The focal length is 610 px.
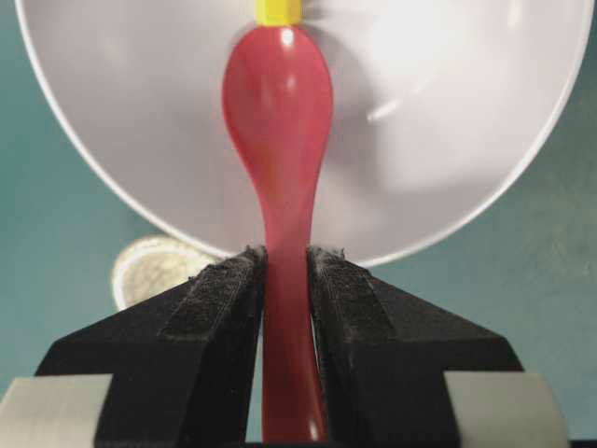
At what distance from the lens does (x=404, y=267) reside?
26.5 centimetres

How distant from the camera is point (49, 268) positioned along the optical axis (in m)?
0.33

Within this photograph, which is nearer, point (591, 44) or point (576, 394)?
point (591, 44)

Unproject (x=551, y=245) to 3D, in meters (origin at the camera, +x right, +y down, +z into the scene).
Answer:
(0.103, 0.005, 0.243)

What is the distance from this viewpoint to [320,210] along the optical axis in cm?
20.1

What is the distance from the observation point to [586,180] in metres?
0.23

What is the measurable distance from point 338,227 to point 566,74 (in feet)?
0.27

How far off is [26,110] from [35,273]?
0.10 m

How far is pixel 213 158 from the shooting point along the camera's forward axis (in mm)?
210

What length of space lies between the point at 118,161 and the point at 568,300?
189 mm

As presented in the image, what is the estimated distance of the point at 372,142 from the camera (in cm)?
20.2

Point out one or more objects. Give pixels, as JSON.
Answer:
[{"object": "spoon", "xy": [277, 111]}]

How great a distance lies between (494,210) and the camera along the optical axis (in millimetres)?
241

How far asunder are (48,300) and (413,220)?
24.4 cm

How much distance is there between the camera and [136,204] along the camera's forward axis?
0.20 metres

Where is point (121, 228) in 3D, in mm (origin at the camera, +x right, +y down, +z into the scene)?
(-86, -3, 301)

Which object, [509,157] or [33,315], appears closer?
[509,157]

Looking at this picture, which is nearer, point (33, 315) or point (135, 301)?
point (135, 301)
